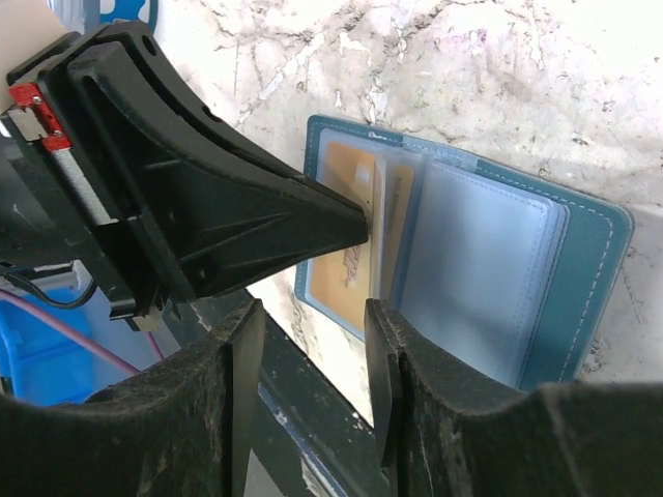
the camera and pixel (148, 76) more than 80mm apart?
Yes

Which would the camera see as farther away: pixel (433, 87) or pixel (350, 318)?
pixel (350, 318)

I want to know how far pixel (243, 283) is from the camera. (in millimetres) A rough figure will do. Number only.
191

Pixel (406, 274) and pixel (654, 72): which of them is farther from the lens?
pixel (406, 274)

